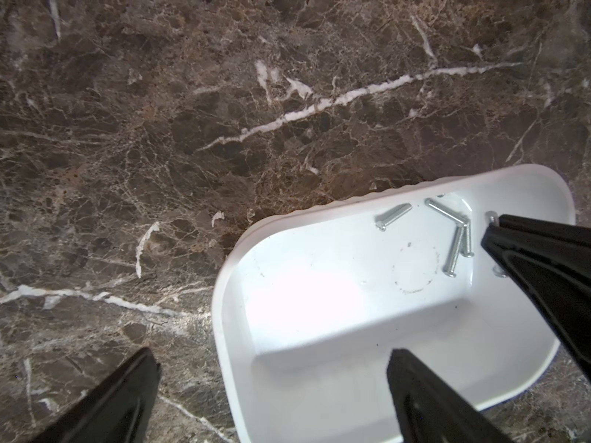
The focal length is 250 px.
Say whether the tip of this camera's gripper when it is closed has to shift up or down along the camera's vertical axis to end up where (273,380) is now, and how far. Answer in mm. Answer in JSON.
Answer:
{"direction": "down", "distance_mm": 77}

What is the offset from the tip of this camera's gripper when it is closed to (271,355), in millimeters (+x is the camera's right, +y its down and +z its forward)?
(-13, 57, 118)

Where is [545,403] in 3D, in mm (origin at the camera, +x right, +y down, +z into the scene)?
(299, 205, 329)

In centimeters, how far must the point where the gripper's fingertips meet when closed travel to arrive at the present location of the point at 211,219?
11.5

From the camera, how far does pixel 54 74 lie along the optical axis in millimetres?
140

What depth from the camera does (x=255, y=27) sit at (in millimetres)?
167

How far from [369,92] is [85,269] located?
9.53 inches

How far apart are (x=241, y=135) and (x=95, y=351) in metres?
0.186

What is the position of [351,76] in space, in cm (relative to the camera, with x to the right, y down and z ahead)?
(4.1, -10.2, 19.2)

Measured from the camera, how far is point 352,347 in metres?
0.232

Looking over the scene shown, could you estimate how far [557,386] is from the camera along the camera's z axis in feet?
1.079

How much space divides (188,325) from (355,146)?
18.7 cm

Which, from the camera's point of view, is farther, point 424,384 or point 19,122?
point 19,122

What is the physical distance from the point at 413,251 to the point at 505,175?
8.8 cm

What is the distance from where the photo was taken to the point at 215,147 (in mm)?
173

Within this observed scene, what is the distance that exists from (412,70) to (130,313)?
0.279 meters

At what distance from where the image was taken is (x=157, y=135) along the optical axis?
16.1cm

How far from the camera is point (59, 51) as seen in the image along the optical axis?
0.139m

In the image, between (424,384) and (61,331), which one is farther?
(61,331)

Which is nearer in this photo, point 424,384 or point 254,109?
point 424,384

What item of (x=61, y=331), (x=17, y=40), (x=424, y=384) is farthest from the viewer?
(x=61, y=331)

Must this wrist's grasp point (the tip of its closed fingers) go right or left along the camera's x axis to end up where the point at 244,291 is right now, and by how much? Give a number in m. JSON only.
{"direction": "left", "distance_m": 0.033}

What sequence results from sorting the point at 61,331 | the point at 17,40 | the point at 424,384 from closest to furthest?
the point at 424,384 < the point at 17,40 < the point at 61,331

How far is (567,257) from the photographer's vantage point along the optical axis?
4.74 inches

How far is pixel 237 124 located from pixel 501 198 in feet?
0.697

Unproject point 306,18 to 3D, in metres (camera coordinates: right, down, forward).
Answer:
(0.007, -0.133, 0.175)

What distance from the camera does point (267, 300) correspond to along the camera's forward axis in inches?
7.98
